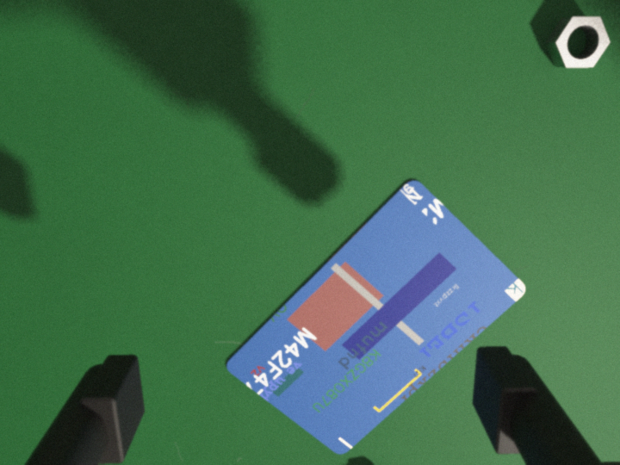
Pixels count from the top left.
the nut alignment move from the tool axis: Right 8 cm / up 7 cm
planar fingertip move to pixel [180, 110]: Left 4 cm / up 6 cm
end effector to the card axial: 5 cm
